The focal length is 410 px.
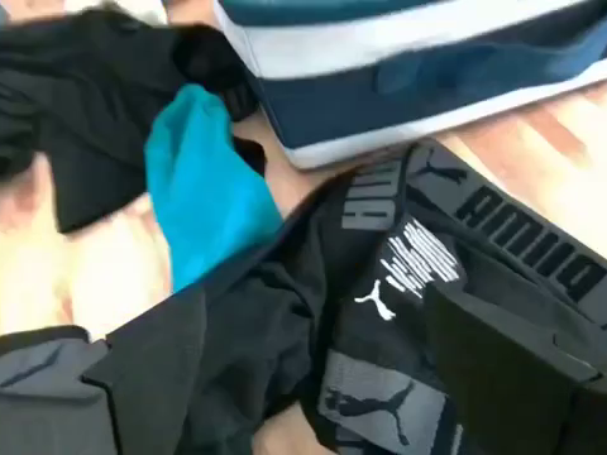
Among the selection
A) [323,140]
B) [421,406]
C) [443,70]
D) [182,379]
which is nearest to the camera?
[182,379]

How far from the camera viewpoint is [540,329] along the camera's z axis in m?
0.079

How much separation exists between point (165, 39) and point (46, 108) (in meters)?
0.119

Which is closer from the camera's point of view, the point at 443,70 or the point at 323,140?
the point at 443,70

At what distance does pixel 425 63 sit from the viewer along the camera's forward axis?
192 mm

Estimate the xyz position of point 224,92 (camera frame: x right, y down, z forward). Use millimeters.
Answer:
(-54, -92, 277)

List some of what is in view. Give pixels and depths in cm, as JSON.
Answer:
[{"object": "printed waistband", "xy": [482, 209], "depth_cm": 23.2}]

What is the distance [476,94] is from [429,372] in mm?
159

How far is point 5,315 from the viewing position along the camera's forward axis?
238 millimetres

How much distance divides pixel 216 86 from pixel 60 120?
134 mm

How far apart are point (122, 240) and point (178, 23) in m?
0.229

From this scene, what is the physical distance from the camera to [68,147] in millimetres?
296

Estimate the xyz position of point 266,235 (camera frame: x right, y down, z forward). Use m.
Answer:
(-0.022, 0.005, 0.233)

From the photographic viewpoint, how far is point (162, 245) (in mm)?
254

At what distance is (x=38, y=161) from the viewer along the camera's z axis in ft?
0.994

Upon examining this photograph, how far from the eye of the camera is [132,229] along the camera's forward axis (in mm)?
262

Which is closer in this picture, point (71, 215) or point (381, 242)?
point (381, 242)

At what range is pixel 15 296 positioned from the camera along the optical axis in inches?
9.60
